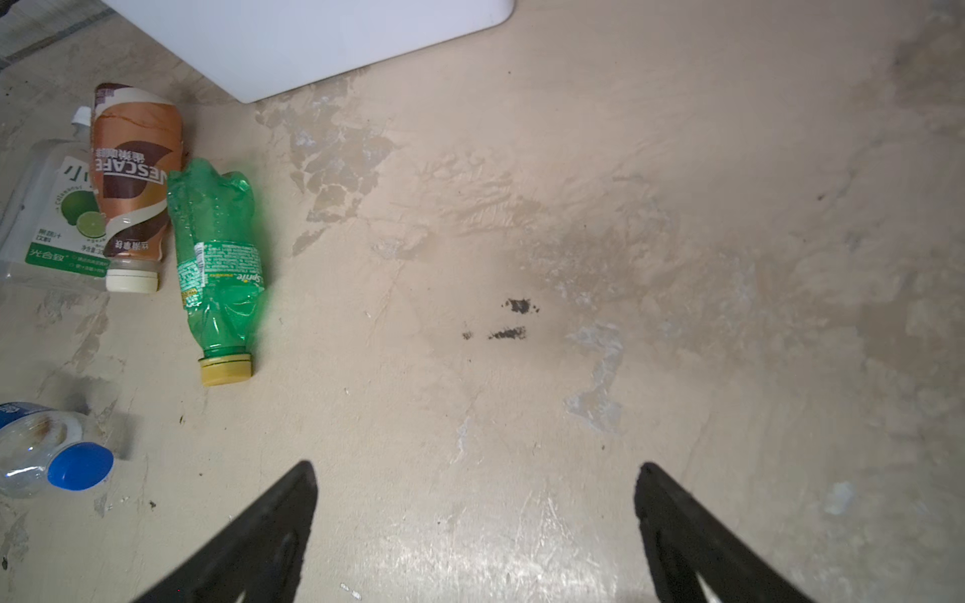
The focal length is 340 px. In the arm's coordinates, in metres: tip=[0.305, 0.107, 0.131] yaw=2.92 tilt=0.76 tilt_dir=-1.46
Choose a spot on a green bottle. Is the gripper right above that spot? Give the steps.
Green bottle: pixel (209, 199)
Going straight down, the gripper lands at: (532, 436)
Gap right in the picture ~ -0.223 m
Gap up in the picture ~ 0.155 m
Picture right, in the arm's axes = (cos(yaw), sin(yaw)) = (cos(2.92), sin(2.92)) = (-0.976, 0.220)
Picture up, in the arm's axes = (-sin(yaw), cos(yaw)) = (-0.220, -0.976)
Move = gap right * picture right + gap up * picture up = -0.223 * (-0.976, 0.220) + 0.155 * (-0.220, -0.976) = (0.184, -0.200) m
Target = tip + move = (0.305, 0.107) + (0.184, -0.200) = (0.489, -0.093) m
Distance to move = sqrt(0.184**2 + (-0.200)**2) = 0.272 m
Lined up (within 0.02 m)? 0.272 >= 0.02, so no
